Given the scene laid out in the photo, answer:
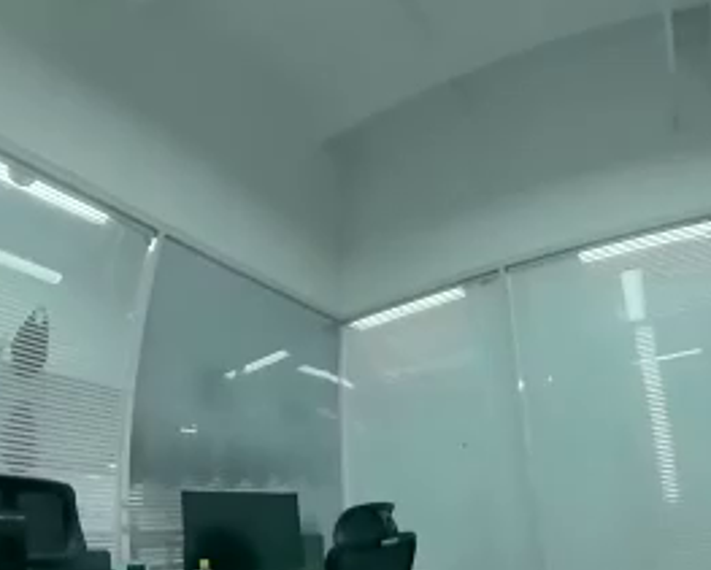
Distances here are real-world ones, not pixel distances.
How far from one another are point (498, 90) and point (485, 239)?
1.274 m

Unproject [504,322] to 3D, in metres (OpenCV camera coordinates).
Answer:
(0.781, 0.180, 2.108)

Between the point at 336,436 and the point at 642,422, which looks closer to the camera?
the point at 642,422

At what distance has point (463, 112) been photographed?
302.7cm

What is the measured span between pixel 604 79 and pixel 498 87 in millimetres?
765

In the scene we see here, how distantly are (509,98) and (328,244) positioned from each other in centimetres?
164.2

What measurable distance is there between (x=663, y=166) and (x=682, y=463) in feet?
5.382

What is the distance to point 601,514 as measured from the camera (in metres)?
1.352

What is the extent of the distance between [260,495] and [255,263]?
1.367m

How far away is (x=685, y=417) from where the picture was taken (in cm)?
130.0

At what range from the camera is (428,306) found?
97.83 inches

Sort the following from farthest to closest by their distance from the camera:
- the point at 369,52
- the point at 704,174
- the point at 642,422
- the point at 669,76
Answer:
the point at 369,52 > the point at 669,76 > the point at 704,174 > the point at 642,422

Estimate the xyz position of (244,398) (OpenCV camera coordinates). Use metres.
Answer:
(-0.592, 0.557, 2.155)

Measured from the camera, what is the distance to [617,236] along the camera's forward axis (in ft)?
6.180

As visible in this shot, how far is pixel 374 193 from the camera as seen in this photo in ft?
10.681

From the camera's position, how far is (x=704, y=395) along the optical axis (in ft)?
4.217

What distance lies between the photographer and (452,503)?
1.847 m

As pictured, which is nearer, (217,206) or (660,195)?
(660,195)

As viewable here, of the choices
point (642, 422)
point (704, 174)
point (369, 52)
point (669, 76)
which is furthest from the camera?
point (369, 52)

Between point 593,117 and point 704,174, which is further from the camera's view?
point 593,117

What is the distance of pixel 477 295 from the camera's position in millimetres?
2292

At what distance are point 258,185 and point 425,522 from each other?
7.694 feet

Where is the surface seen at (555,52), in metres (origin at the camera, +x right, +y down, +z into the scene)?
(1.285, -1.781, 2.733)
